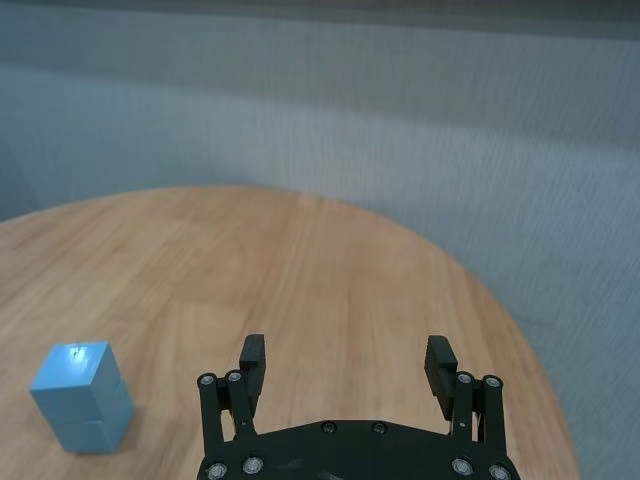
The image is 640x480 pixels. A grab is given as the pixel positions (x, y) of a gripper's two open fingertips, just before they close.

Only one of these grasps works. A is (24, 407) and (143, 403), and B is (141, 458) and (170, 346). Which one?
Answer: A

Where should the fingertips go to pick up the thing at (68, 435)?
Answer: [[61, 464], [113, 349]]

